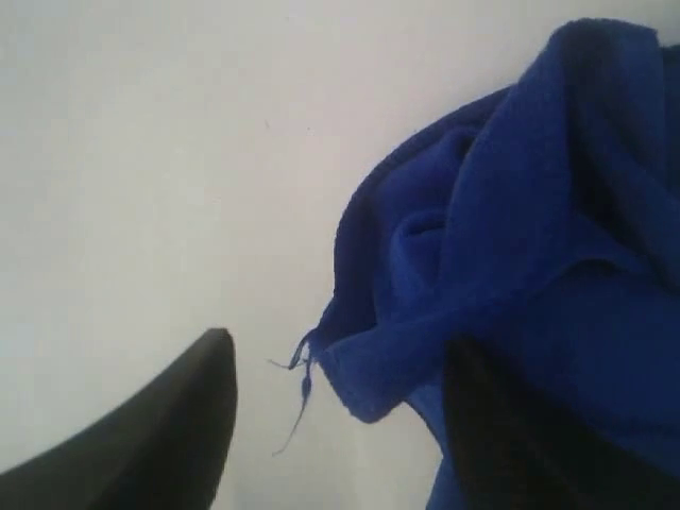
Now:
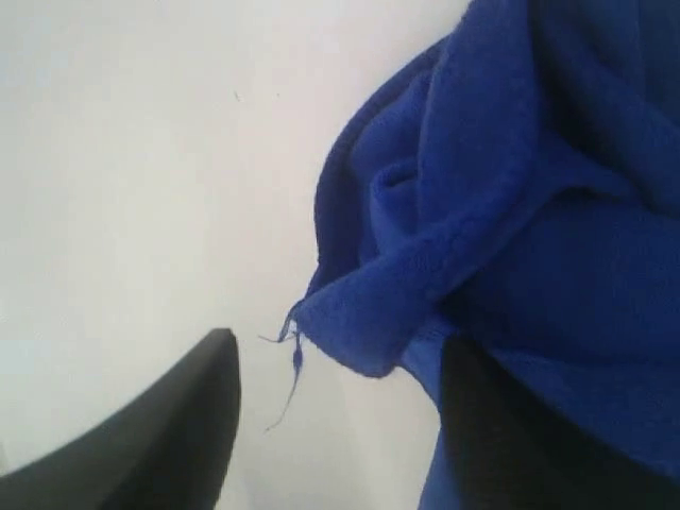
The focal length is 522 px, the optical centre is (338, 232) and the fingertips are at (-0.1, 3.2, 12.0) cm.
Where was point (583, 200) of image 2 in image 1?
[599, 271]
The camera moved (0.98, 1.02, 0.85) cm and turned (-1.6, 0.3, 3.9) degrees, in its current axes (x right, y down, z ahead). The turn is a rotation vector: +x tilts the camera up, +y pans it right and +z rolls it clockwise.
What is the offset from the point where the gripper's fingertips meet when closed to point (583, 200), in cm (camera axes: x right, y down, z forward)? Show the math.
Match in image 1: (599, 271)
Lens distortion: small
Corrected for the turn = (599, 271) rotated by (1.6, -0.3, -3.9) degrees = (597, 239)
Shift in y = 239 − 200 = 39 px
Pixels from centre = 239 − 232 = 7 px
Depth = (focal length × move down − pixels from centre × move ahead) ÷ shift = (522 × 1.02 − 7 × 0.85) ÷ 39 = (532.44 − 5.95) ÷ 39 = 526.49 ÷ 39 = 13.5 cm
Right of the camera = (x − centre x) × depth ÷ focal length = (583 − 338) × 13.5 ÷ 522 = 6.3 cm
Down from the camera = (y − centre y) × depth ÷ focal length = (200 − 232) × 13.5 ÷ 522 = -0.8 cm
Offset = (right, down, depth) − fingertips = (6.3, -0.8, 13.5) − (-0.1, 3.2, 12.0) = (6.4, -4.0, 1.5) cm
Between the fingers? no
